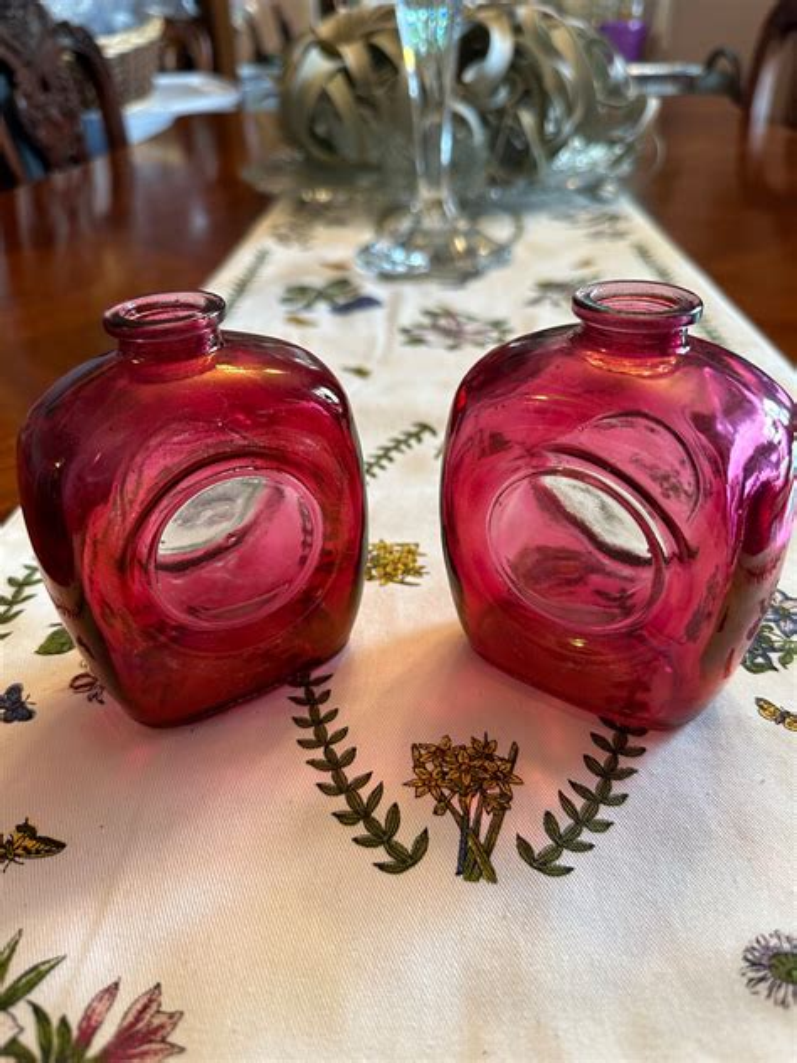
The real width of the cranberry glass vase at pixel 194,510 is roughly 9 centimetres.
The overall length of the vase mouth opening at pixel 638,305 works out to 3 centimetres.
Of the two, the cranberry glass vase at pixel 194,510 and the glass pedestal base at pixel 431,248, the one nearest the camera is the cranberry glass vase.
Physically, the glass pedestal base at pixel 431,248 is about 8 centimetres in length.
The glass pedestal base at pixel 431,248 lies at a distance from the vase mouth opening at pixel 638,305 of about 43 centimetres.
